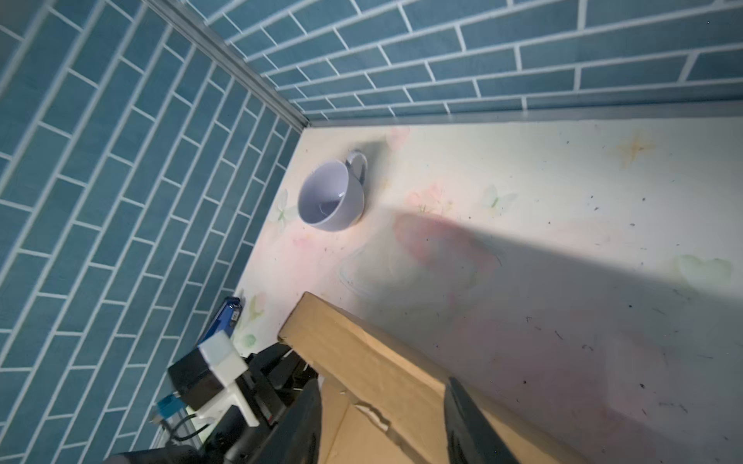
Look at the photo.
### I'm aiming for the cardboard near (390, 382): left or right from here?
Right

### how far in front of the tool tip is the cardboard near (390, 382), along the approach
6.5 cm

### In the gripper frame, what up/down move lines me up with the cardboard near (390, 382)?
Down 8.5 cm

